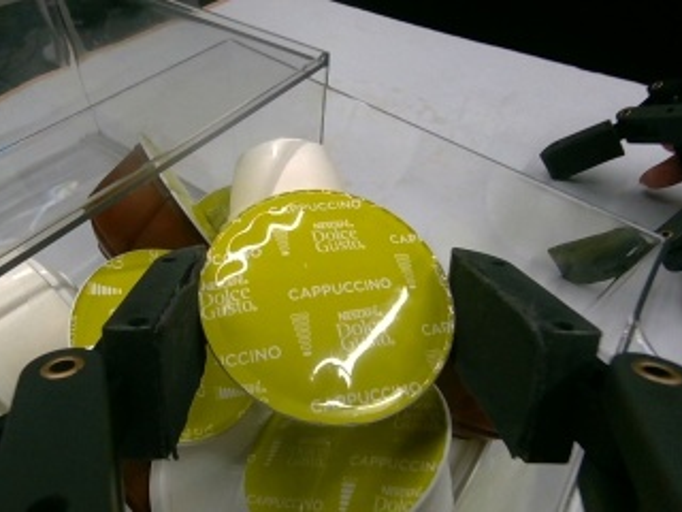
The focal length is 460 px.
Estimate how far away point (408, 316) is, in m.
0.092
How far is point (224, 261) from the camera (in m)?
0.095
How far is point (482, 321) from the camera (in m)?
0.087
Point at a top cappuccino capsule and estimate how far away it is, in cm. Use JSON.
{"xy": [327, 306], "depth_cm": 9.2}
